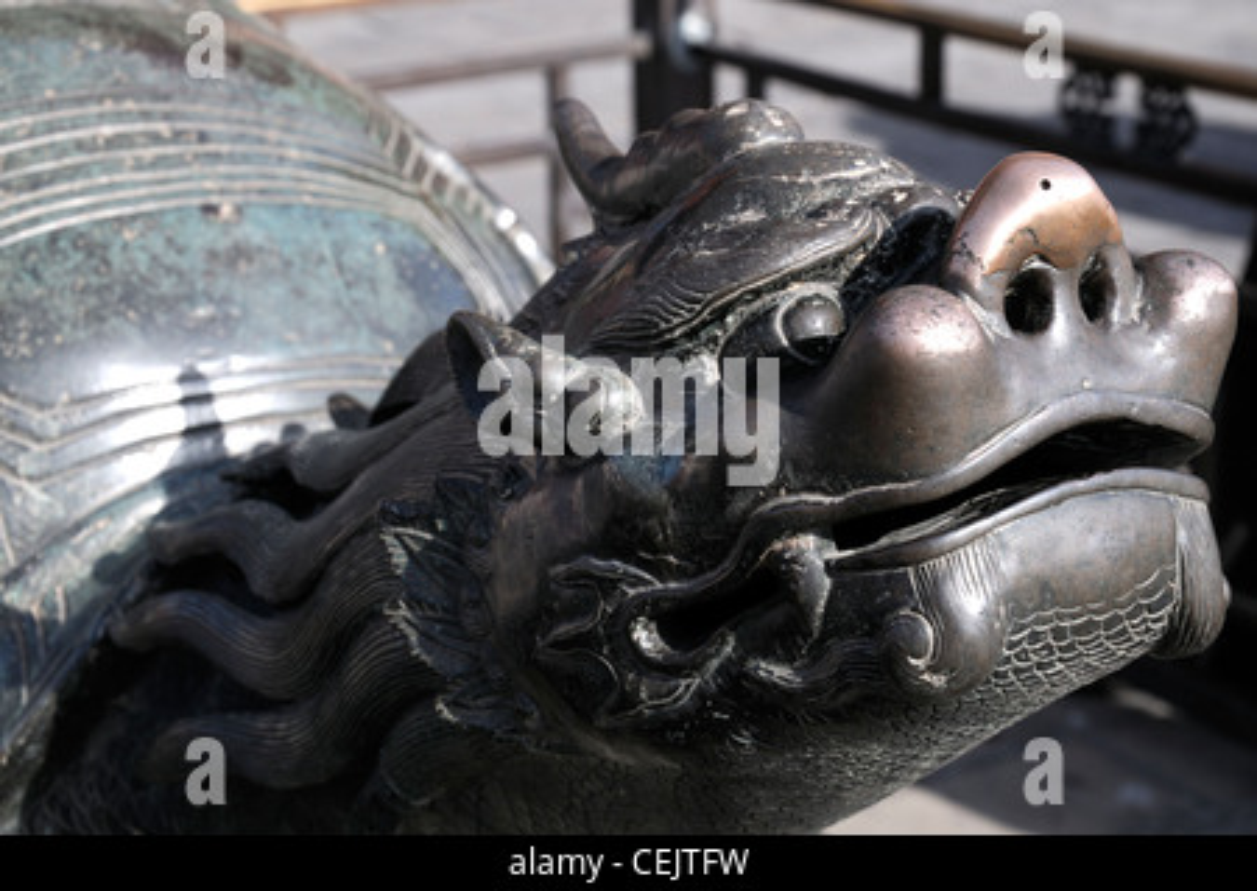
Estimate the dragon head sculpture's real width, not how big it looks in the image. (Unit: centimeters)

36cm

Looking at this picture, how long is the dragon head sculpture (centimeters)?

60cm

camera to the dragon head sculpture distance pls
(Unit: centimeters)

148cm

